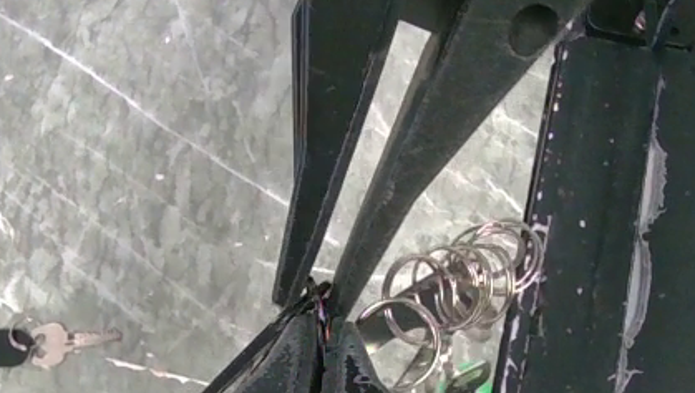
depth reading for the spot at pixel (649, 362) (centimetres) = 38.6
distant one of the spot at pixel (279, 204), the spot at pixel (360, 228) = spot at pixel (279, 204)
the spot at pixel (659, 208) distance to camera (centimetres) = 41.9
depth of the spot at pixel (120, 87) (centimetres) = 47.5
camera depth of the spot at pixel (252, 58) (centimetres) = 47.8
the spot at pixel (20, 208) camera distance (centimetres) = 44.7
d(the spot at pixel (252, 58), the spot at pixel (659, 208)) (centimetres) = 27.1
